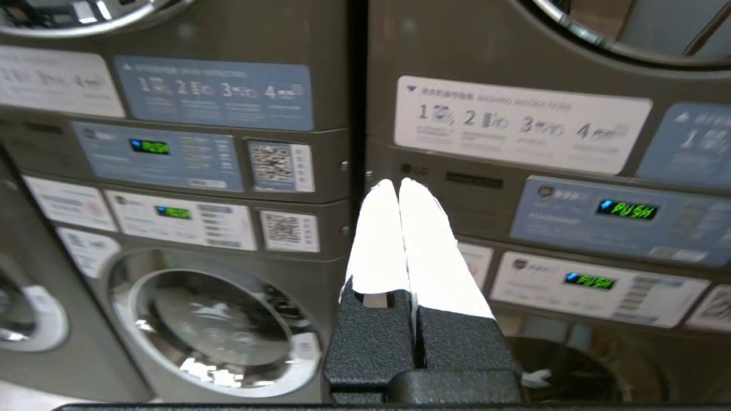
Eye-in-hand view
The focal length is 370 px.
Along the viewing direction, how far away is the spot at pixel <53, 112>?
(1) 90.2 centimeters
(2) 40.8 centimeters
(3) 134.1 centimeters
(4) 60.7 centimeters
(4)
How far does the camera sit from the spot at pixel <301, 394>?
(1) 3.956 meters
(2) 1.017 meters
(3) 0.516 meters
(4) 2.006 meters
(2)
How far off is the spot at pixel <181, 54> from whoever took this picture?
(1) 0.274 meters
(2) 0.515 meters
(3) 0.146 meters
(2)
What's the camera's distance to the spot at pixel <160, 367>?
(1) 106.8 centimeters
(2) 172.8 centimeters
(1)
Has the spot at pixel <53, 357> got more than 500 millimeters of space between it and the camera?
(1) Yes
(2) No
(1)
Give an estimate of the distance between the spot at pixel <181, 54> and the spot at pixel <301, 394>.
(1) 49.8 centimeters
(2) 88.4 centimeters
(2)
